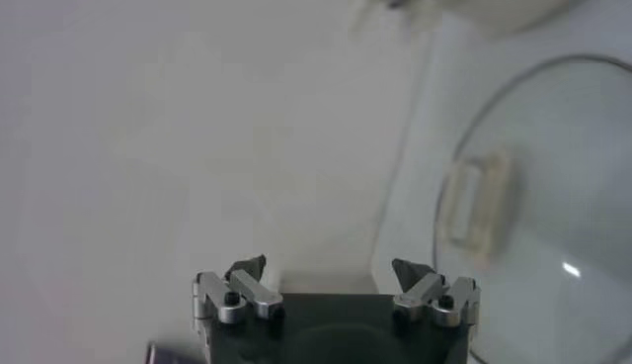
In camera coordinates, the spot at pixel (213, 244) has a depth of 71.2 centimeters.
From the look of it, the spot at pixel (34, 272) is 71.6 centimeters from the camera.
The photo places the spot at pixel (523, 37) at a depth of 35.4 centimeters.
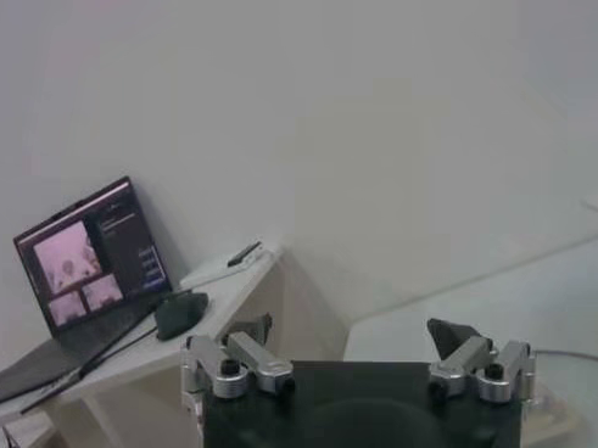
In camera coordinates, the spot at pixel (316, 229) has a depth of 76.7 centimeters.
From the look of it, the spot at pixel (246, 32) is 70.2 centimeters from the camera.
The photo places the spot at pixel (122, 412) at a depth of 105.4 centimeters.
